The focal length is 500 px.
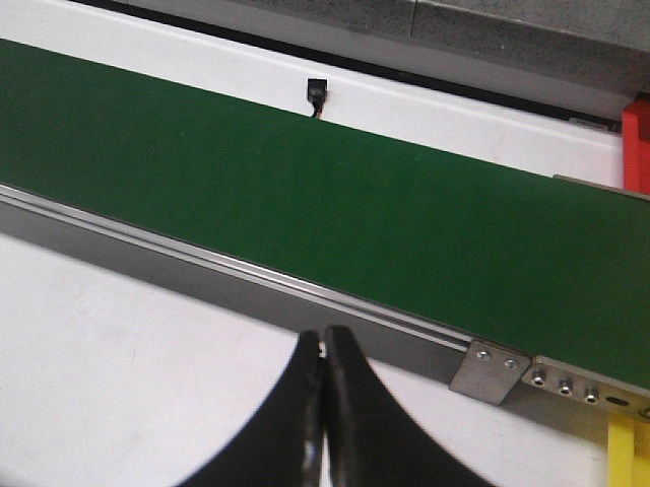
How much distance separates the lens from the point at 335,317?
32.2cm

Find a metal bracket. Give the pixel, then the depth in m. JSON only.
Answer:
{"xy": [491, 372], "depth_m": 0.300}

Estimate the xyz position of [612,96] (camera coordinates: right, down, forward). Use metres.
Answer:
(0.280, -0.130, 0.485)

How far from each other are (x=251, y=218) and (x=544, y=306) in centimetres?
19.1

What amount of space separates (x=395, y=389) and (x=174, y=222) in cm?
18.5

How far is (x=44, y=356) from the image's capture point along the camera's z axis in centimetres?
34.7

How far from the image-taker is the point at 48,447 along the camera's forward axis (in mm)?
308

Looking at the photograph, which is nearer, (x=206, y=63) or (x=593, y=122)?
(x=593, y=122)

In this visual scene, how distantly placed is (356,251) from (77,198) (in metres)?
0.195

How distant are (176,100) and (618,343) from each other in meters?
0.358

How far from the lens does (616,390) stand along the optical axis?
269mm

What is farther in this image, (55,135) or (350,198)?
(55,135)

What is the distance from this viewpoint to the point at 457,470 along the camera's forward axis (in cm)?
6.4

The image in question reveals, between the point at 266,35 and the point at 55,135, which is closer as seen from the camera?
the point at 55,135

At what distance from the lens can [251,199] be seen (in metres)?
0.347

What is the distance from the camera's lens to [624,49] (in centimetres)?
43.5

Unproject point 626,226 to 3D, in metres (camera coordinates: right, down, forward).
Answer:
(0.204, -0.003, 0.339)

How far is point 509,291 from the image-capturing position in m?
0.305
